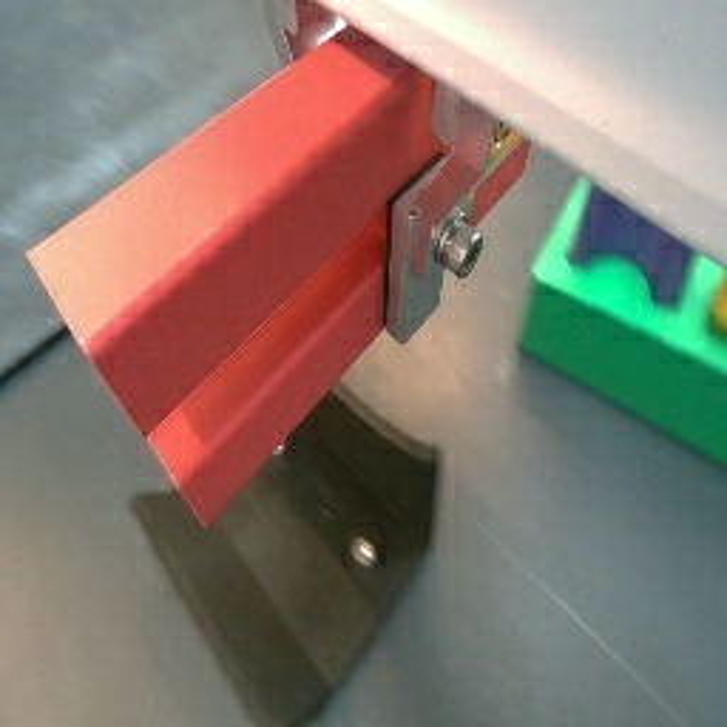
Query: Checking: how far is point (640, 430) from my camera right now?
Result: 0.265 metres
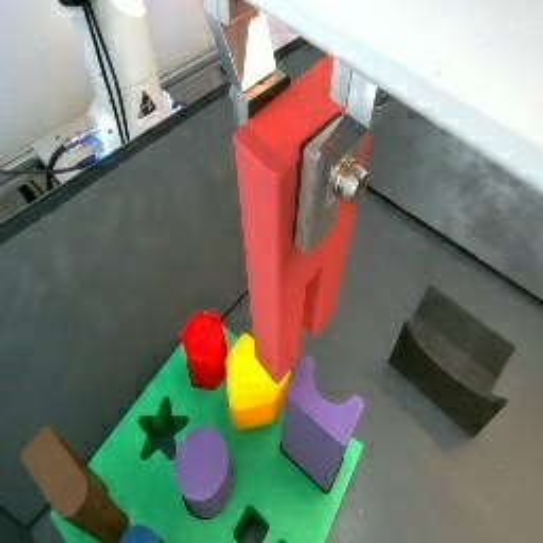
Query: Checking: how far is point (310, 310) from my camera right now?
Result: 0.245 metres
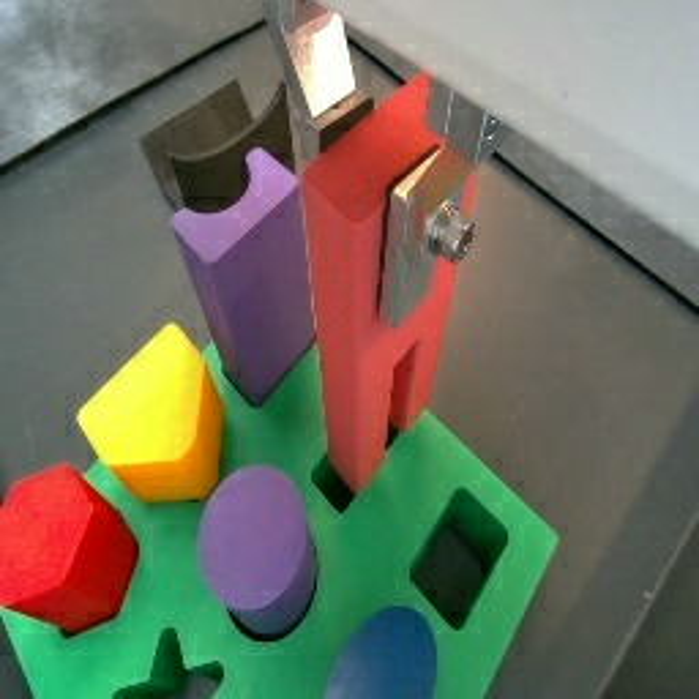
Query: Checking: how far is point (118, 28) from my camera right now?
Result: 0.516 metres
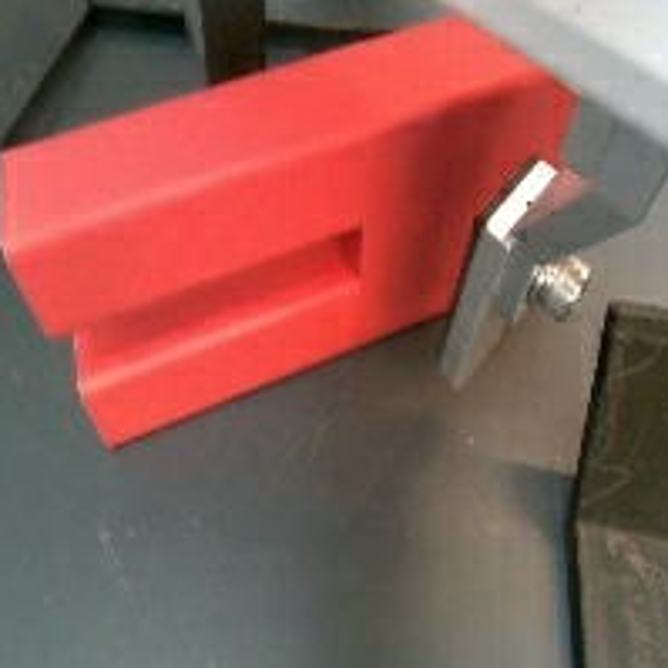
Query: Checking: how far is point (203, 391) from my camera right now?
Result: 0.146 metres
